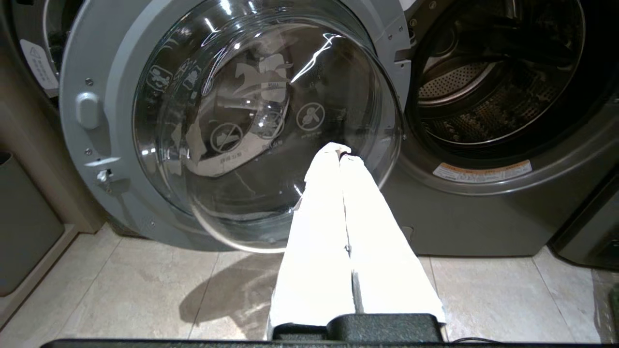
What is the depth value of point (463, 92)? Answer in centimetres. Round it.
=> I'd say 118 centimetres.
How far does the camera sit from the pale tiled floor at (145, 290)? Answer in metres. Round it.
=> 0.96 metres, roughly.
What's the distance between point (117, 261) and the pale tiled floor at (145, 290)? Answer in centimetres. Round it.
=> I'd say 17 centimetres.
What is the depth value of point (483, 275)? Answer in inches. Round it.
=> Somewhere near 38 inches.
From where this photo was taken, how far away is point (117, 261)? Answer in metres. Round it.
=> Roughly 1.04 metres.
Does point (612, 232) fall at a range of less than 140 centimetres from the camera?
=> yes
